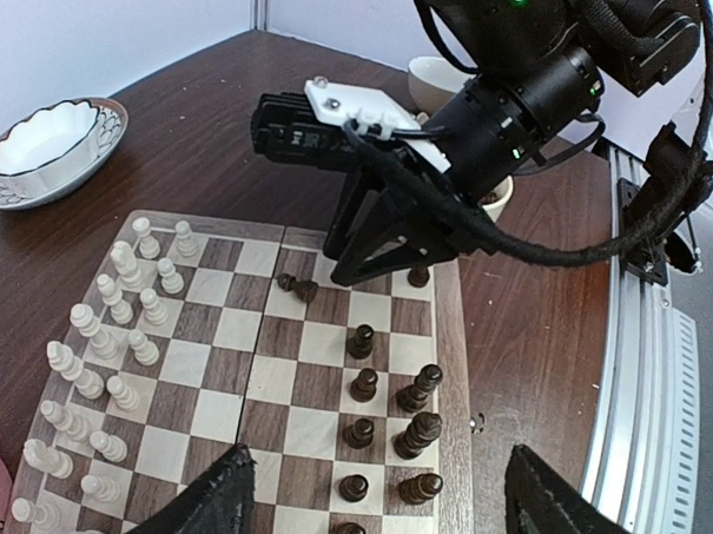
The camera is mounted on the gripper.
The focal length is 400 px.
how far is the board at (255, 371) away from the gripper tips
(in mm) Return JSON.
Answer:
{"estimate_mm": 162}
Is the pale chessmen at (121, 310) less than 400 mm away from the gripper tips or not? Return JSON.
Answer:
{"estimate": true}
